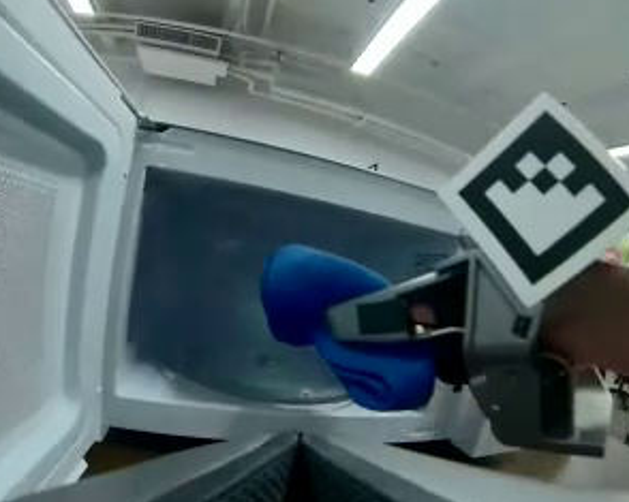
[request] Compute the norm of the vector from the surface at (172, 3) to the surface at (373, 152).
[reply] 301 cm
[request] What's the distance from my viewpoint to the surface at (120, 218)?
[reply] 21 cm
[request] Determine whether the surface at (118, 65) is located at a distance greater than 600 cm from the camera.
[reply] No
